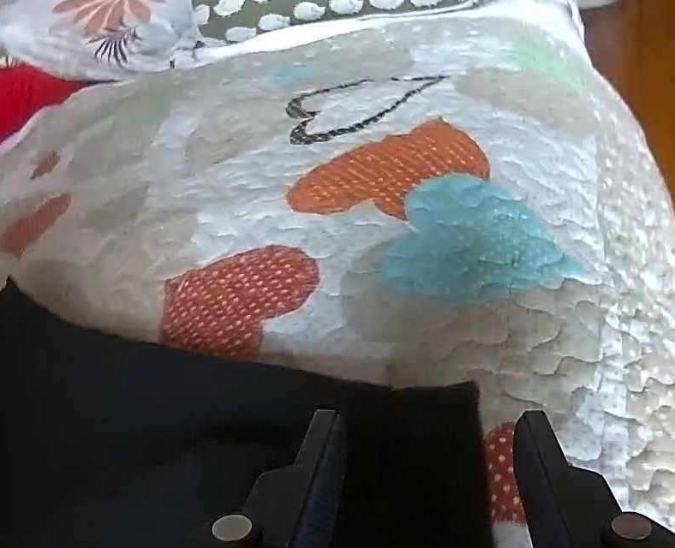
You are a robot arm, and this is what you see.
Looking through the camera, the spot at (281, 113) is about 0.425 m away.
Measured from the camera, the spot at (552, 300) is 0.225 m away.
The camera sees the spot at (602, 24) at a depth of 1.811 m.
The spot at (70, 450) is at a depth of 0.210 m.
Seen from the camera, the spot at (663, 24) lies at a depth of 1.734 m.
Of the spot at (149, 497) and the spot at (247, 80), the one with the larger depth is the spot at (247, 80).
